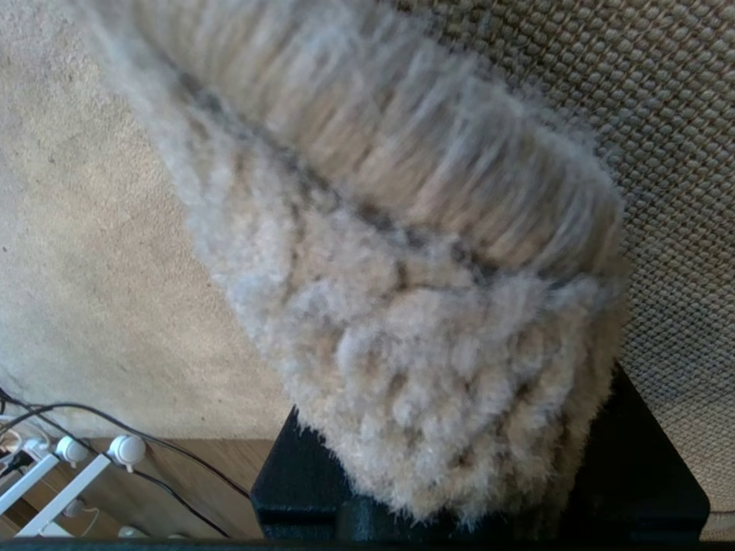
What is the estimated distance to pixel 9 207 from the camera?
0.539 metres

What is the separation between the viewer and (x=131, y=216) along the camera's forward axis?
1.492 feet

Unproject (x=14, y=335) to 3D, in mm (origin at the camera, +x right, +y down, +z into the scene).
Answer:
(-518, 89, 771)

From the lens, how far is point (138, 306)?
0.552 meters

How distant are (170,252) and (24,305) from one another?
1.163 ft

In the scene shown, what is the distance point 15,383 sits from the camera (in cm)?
93.2

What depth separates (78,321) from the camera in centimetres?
64.3

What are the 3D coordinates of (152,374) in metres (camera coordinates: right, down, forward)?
(-0.268, 0.125, 0.647)

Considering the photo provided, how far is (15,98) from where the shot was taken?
0.421 meters

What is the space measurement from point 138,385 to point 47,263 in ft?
0.651

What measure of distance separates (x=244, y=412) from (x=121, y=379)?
22.3 centimetres

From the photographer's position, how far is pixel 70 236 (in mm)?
520

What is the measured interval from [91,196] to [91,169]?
35mm

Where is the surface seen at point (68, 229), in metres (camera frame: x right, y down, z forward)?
(-0.294, -0.045, 0.515)

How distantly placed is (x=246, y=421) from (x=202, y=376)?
0.241 feet

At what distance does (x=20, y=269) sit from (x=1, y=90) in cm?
27.0

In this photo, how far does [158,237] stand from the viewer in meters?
0.454

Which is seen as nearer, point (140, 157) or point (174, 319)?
point (140, 157)

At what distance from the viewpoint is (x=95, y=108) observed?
1.265 ft

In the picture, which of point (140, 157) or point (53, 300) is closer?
point (140, 157)
